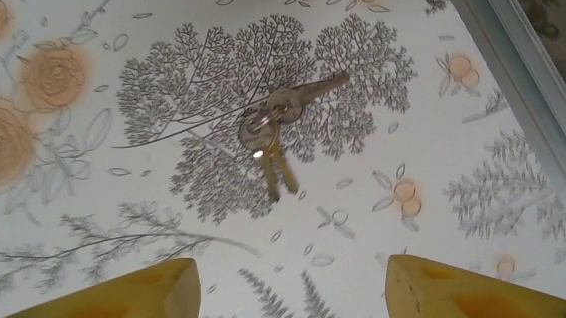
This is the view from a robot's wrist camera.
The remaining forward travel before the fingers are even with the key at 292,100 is 9.1 cm.
